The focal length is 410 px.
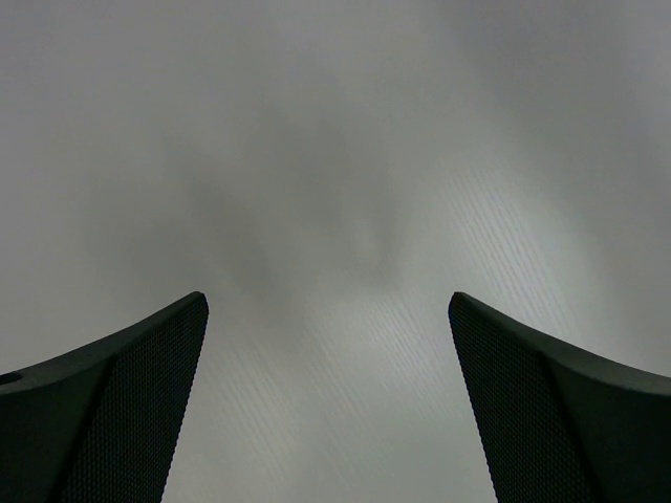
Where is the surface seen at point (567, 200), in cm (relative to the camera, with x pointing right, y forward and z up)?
(16.3, 28.9, 3.8)

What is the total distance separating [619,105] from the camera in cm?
28.4

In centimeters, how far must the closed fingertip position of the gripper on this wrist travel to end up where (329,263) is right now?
14.1

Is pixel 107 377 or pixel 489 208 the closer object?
pixel 107 377

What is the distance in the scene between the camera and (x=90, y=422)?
0.080 metres

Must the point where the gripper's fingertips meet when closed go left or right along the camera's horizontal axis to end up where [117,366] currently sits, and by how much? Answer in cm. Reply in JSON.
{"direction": "left", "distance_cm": 4.5}

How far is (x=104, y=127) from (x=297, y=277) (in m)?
0.169

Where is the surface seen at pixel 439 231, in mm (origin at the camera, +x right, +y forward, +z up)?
(72, 289, 16)

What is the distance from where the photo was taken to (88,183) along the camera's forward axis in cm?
28.4

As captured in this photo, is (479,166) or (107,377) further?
(479,166)

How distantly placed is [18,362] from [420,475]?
30.5 cm

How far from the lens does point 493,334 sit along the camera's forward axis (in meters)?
0.115

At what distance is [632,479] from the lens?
0.065 m

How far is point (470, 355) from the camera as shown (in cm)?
13.5

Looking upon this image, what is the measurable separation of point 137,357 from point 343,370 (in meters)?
0.213

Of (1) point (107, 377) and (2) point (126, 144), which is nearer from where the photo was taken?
(1) point (107, 377)

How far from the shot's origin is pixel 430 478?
0.305 metres

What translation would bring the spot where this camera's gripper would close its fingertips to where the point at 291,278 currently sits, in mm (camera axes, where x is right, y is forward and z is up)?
(-28, 141, 1)

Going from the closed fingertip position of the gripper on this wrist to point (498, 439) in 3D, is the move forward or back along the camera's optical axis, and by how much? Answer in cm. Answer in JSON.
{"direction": "back", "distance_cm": 3.7}

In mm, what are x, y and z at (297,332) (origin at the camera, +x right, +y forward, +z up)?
(-28, 294, -56)

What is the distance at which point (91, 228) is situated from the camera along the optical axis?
286 millimetres

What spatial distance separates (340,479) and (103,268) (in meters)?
0.230

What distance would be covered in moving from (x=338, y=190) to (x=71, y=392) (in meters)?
0.228

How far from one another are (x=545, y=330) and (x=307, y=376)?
0.175 metres

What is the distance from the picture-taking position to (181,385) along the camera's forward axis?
0.414 feet
